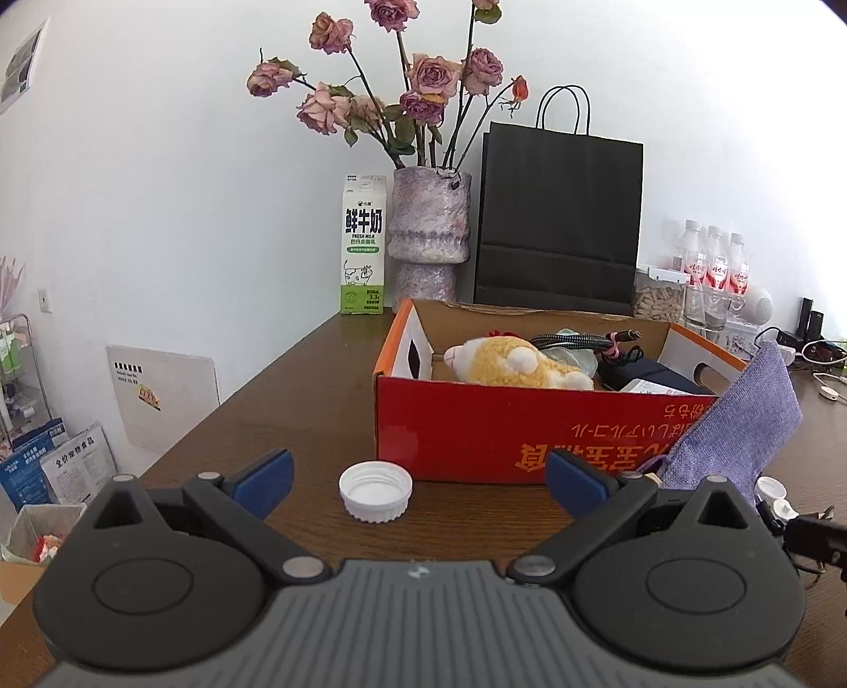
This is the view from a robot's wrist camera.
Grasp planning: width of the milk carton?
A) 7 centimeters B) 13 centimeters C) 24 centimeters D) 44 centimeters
A
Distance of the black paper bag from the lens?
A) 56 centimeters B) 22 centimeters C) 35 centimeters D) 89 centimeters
A
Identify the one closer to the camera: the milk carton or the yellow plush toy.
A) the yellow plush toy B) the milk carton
A
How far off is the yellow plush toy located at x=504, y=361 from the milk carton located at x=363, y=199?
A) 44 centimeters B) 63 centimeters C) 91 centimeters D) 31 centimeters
A
